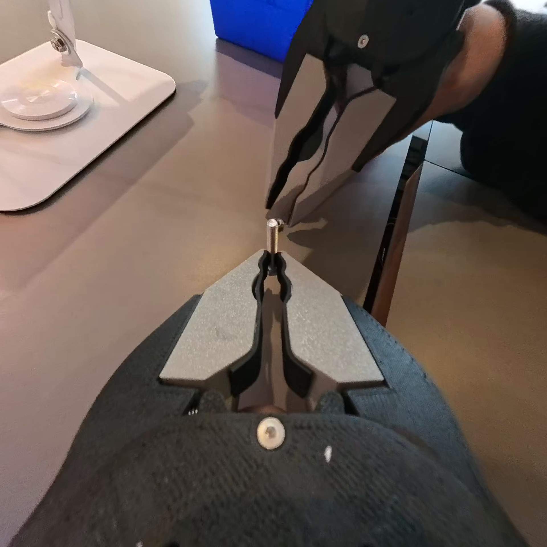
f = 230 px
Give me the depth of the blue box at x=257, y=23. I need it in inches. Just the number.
11
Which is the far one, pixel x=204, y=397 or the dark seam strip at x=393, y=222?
dark seam strip at x=393, y=222
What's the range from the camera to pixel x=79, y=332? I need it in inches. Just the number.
6
